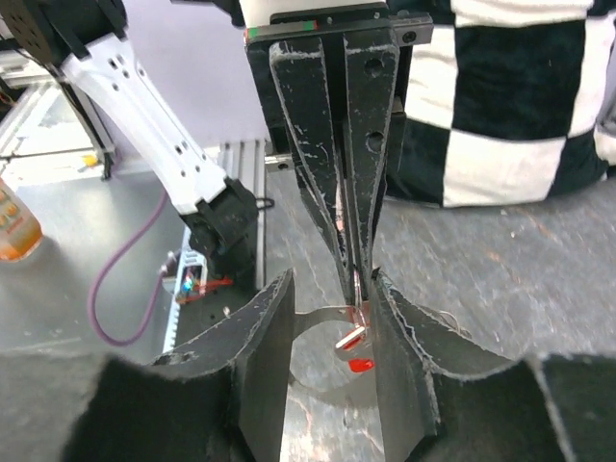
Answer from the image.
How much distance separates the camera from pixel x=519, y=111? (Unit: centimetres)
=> 52.9
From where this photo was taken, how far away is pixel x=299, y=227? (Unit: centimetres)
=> 66.8
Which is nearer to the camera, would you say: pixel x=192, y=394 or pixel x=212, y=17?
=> pixel x=192, y=394
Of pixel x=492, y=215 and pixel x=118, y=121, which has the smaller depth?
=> pixel x=118, y=121
